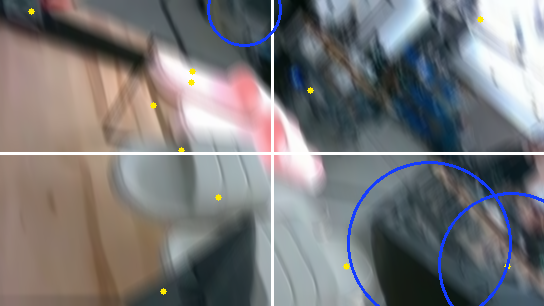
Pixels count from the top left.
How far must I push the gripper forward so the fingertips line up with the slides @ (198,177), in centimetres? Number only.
15.9
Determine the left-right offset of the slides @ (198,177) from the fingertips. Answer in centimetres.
left 8.9
